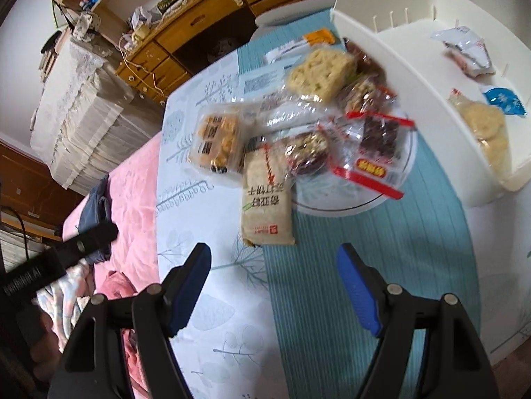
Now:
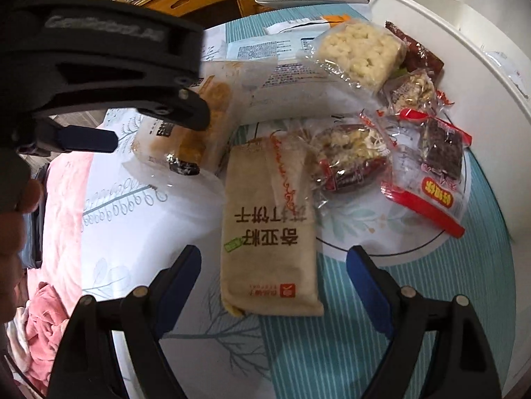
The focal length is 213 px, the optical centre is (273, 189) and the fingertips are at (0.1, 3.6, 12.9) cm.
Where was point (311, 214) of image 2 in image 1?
[286, 187]
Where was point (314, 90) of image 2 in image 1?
[289, 110]
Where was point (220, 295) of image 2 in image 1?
[243, 237]
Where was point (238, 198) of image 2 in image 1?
[249, 182]
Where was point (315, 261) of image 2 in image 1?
[290, 213]
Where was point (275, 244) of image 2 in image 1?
[267, 205]
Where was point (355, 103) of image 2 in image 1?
[317, 113]
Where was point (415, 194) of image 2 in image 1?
[352, 171]
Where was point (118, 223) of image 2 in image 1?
[184, 206]
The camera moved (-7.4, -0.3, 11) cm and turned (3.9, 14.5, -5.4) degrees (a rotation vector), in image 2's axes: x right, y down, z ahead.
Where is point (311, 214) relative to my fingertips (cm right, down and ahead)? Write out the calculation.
In image 1: (286, 187)
Lens distortion: small
With the camera's turn undone = (286, 187) rotated by (-3.9, -14.5, 5.4) degrees = (231, 200)
Parallax in x = 231 - 311 = -80 px
Pixels from centre = 231 - 273 = -42 px
Depth = (focal length * move right - pixels from centre * move ahead) / parallax = (213 * (-7.4) - (-42) * 11) / (-80) = (-1576.2 - (-462)) / (-80) = -1114.2 / (-80) = 13.9 cm
Right of the camera = (x - centre x) * depth / focal length = (311 - 273) * 13.9 / 213 = 2.5 cm
Down from the camera = (y - centre y) * depth / focal length = (214 - 189) * 13.9 / 213 = 1.6 cm
Offset = (right, down, depth) - fingertips = (2.5, 1.6, 13.9) - (0.1, 3.6, 12.9) = (2.4, -2.0, 1.0) cm
Between the fingers? no
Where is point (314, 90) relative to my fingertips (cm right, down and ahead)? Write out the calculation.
In image 1: (289, 110)
Lens distortion: small
With the camera's turn undone = (289, 110) rotated by (-3.9, -14.5, 5.4) degrees = (242, 125)
Parallax in x = 242 - 314 = -72 px
Pixels from centre = 242 - 273 = -31 px
Depth = (focal length * move right - pixels from centre * move ahead) / parallax = (213 * (-7.4) - (-31) * 11) / (-72) = (-1576.2 - (-341)) / (-72) = -1235.2 / (-72) = 17.2 cm
Right of the camera ~ 3.6 cm
Down from the camera ~ -8.7 cm
Offset = (right, down, depth) - fingertips = (3.6, -8.7, 17.2) - (0.1, 3.6, 12.9) = (3.5, -12.3, 4.3) cm
Between the fingers? no
